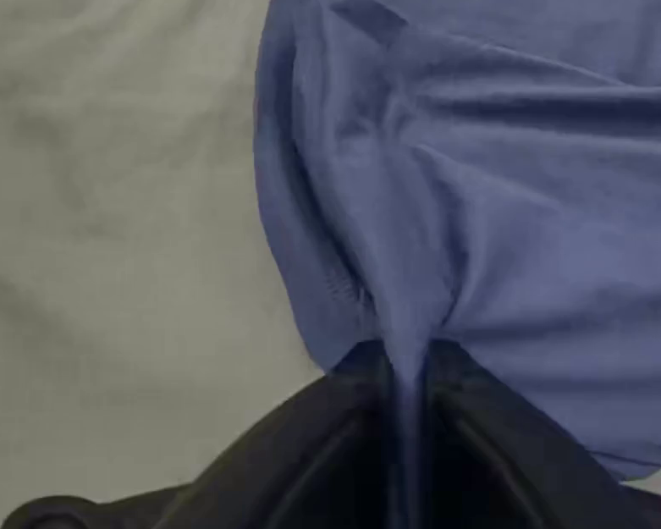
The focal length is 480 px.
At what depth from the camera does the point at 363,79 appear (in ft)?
0.563

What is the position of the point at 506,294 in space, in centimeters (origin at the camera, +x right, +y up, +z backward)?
(5.6, -1.1, -15.0)

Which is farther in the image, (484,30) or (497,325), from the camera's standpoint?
(484,30)

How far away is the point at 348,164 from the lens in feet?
0.520

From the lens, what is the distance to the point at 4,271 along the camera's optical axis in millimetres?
158

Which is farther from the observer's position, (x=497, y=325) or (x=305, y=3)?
(x=305, y=3)

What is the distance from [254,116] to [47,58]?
0.363 feet

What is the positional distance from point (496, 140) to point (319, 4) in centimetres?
9.4

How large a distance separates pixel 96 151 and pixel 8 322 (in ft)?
0.238

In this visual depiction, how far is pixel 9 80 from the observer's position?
183 mm

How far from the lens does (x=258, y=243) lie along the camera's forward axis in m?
0.157

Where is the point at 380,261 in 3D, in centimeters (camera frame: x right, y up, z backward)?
(1.5, 0.1, -14.6)

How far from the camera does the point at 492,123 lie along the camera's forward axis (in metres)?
0.168

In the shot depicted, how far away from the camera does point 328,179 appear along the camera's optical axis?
15.8 centimetres

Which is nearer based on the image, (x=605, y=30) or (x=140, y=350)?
(x=140, y=350)

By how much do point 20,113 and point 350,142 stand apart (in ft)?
0.476

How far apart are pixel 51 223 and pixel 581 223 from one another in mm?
191

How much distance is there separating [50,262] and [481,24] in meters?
0.197

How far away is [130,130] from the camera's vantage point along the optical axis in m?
0.171

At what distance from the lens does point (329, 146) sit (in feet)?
0.528

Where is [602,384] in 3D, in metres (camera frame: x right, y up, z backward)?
(0.090, -0.046, -0.147)
